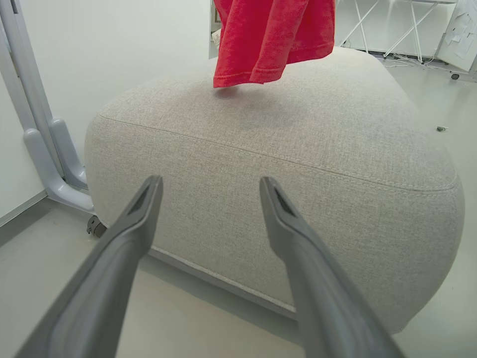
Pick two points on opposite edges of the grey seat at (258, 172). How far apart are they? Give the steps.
Real span: about 49.7 cm
Edges: (84, 145), (464, 206)
Apparent span = sqrt((464 - 84)^2 + (206 - 145)^2) = 385 px
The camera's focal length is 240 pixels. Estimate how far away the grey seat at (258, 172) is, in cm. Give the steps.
Distance = focal length * real span / apparent span = 240 * 49.7 / 385 = 31.0 cm
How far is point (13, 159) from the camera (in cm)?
51.5
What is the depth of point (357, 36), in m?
2.399
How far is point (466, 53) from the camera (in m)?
1.766
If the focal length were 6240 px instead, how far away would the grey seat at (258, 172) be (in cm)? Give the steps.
Distance = focal length * real span / apparent span = 6240 * 49.7 / 385 = 805.5 cm
